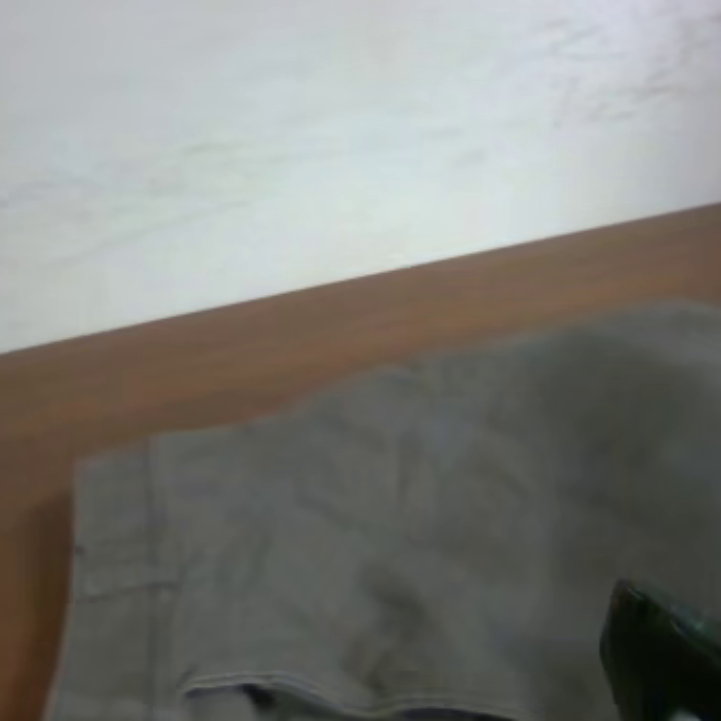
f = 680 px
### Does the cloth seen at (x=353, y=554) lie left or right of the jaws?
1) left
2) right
2

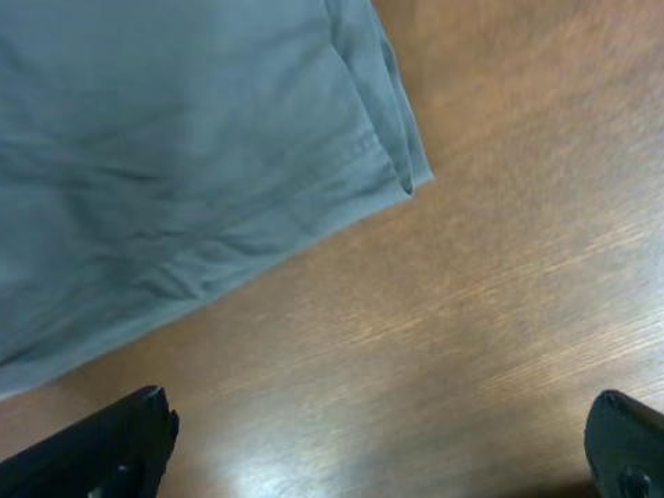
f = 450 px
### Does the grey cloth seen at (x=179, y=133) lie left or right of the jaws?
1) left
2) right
1

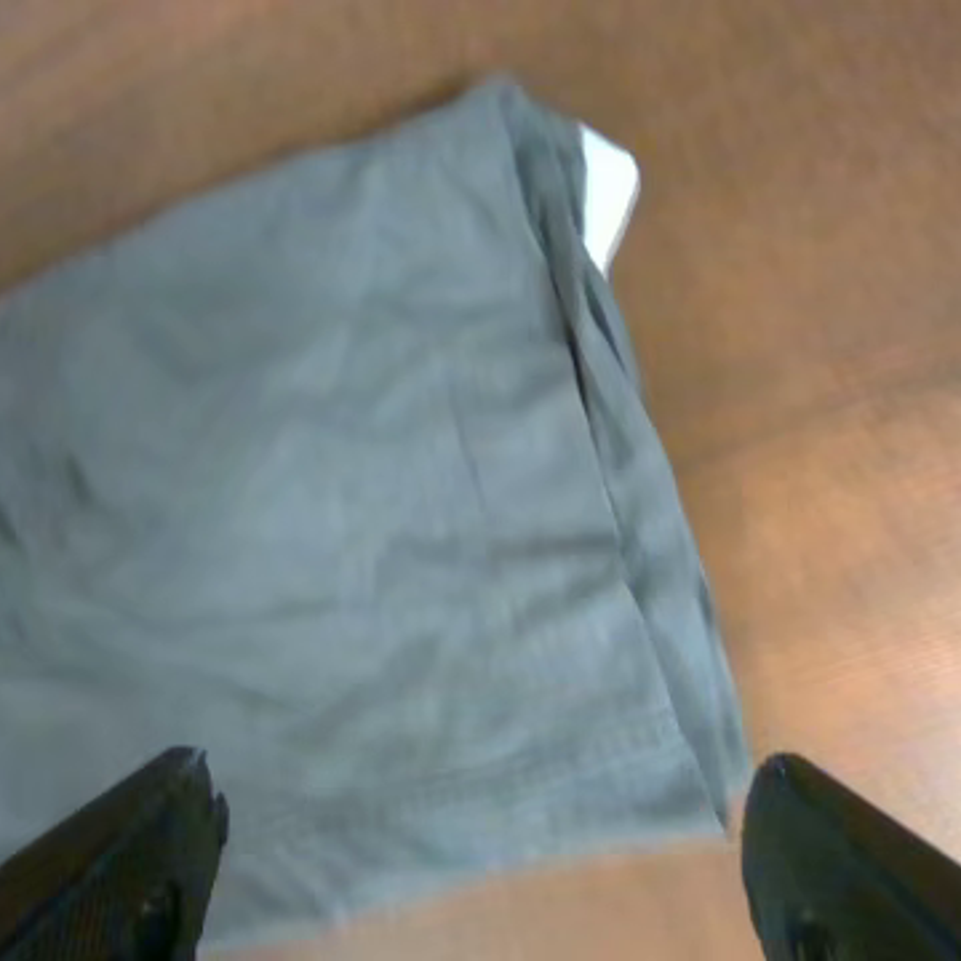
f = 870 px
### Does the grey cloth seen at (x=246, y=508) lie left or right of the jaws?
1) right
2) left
2

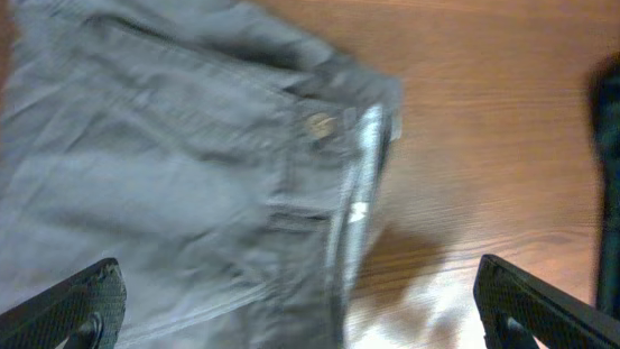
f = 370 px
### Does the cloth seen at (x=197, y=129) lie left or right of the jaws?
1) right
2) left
2

